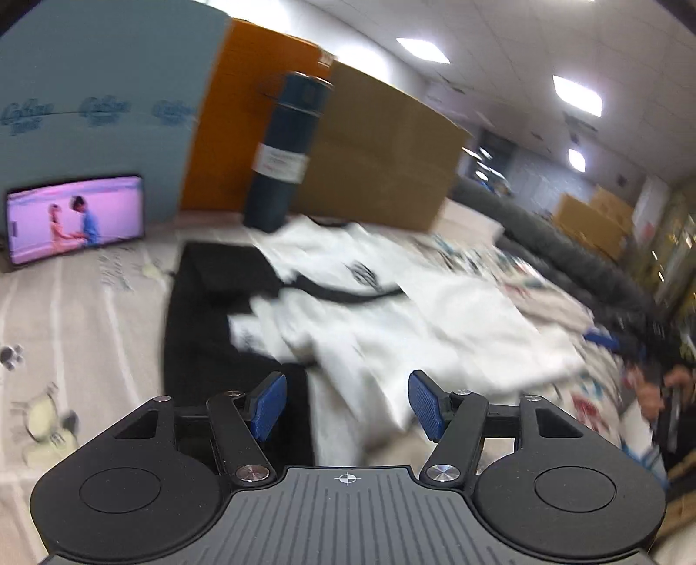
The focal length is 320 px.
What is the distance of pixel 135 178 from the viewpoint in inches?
10.57

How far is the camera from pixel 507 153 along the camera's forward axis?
559.4 cm

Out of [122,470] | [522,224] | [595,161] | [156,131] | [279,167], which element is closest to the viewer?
[122,470]

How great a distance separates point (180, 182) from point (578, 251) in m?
1.895

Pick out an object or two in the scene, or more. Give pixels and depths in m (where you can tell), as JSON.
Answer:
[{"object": "white shirt", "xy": [435, 313]}, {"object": "black garment", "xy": [204, 313], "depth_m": 0.213}]

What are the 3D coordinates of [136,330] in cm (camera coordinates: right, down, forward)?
(-14.0, 2.0, 17.8)

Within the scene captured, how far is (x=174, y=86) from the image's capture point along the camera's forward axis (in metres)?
0.249

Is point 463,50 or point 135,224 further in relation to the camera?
point 463,50

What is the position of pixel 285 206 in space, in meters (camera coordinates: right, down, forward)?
(-0.089, -0.127, 0.427)

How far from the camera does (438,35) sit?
293.0cm

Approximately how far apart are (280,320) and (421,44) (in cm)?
489.2

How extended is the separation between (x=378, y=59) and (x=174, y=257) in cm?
548.8

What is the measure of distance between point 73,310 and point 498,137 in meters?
7.163

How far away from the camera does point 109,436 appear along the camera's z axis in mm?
63

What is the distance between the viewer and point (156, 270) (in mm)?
253

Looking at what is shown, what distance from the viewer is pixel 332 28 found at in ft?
11.041

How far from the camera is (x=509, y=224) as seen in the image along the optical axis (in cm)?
176.5

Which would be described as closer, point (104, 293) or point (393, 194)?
point (104, 293)
